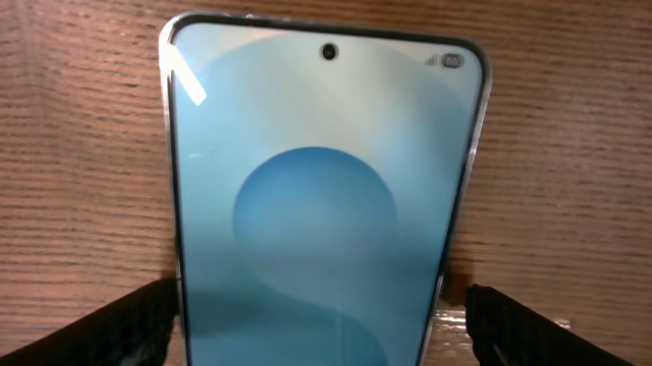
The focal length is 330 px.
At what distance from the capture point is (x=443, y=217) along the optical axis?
90mm

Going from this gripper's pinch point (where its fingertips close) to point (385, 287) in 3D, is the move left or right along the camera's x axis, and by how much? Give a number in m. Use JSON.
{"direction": "right", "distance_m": 0.018}

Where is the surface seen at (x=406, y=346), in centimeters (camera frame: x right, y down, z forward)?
(2.6, 5.1, 10.4)

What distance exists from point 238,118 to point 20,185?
62 mm

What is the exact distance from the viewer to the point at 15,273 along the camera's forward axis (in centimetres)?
9.4

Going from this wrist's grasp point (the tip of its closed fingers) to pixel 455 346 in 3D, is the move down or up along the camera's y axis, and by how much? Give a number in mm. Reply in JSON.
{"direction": "down", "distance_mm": 20}

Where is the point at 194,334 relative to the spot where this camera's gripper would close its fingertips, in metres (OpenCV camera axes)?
(-0.039, 0.012, 0.003)

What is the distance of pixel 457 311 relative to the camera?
10.3 cm

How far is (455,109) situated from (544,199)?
39mm

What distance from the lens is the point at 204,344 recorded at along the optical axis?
0.326 feet

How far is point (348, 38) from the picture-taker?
7.5 cm

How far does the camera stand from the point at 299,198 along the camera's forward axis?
85 mm

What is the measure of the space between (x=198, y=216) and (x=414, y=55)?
0.067m

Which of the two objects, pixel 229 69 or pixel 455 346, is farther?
pixel 455 346

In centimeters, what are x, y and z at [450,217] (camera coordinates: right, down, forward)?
(3.4, 0.9, 9.1)

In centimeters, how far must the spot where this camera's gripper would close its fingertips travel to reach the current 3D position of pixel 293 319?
1.1

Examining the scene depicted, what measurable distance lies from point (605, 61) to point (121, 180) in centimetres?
12.7

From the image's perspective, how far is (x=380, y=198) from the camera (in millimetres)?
86

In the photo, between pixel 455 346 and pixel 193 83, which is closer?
pixel 193 83

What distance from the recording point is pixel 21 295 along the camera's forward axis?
0.097 m

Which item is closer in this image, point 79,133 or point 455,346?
point 79,133

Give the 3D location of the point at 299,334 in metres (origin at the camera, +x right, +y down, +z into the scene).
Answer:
(-0.008, 0.045, 0.099)

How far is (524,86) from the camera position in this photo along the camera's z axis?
0.270ft

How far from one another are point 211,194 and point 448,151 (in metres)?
0.062

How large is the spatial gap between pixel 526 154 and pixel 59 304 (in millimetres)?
141
